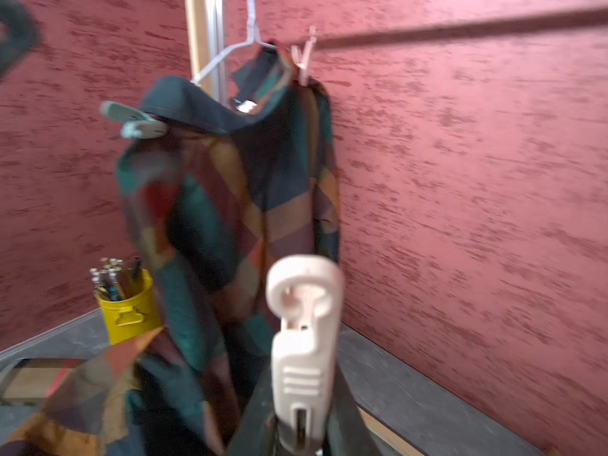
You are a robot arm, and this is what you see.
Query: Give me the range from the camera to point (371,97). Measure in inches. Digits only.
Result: 16.9
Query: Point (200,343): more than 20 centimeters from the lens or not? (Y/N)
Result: Y
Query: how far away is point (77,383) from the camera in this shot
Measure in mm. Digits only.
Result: 288
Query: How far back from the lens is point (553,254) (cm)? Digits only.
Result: 34.2
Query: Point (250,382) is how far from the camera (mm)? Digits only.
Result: 405
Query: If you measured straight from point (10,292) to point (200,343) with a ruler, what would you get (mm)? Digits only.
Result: 511
